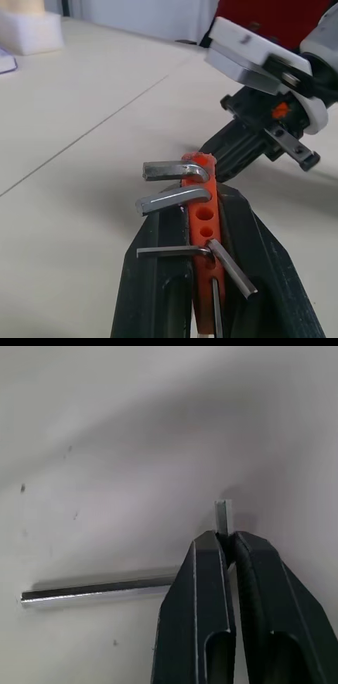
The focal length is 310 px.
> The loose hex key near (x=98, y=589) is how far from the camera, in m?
0.102 meters
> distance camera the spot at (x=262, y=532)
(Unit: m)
0.101 meters
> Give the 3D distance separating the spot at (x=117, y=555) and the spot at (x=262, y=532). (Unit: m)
0.049 meters
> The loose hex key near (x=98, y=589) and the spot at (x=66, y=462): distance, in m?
0.048 meters
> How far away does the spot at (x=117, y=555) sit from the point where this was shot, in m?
0.104 meters
